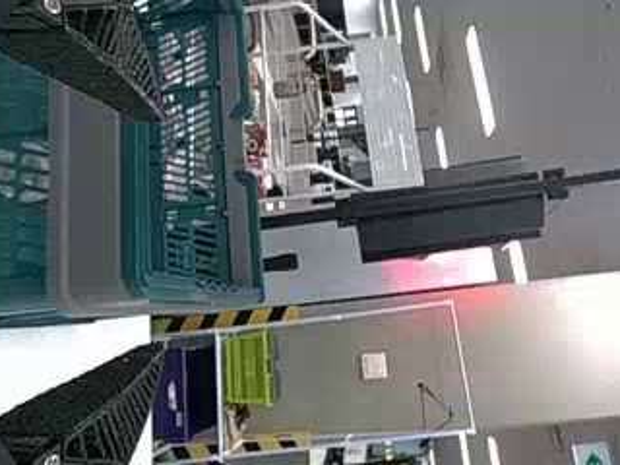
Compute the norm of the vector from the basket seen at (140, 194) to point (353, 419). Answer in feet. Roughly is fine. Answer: ~7 feet
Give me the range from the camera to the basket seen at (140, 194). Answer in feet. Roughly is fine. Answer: Roughly 1 foot from the viewpoint.
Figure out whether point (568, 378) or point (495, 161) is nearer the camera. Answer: The nearer one is point (495, 161).
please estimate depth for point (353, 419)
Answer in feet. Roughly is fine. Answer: It's 7 feet away.
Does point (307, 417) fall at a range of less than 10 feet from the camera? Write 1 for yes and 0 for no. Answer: 1
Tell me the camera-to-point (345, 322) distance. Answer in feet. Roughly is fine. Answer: It's about 7 feet away.
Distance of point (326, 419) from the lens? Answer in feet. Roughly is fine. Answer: Estimated at 7 feet.
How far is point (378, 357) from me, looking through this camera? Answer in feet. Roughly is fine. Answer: 7 feet.
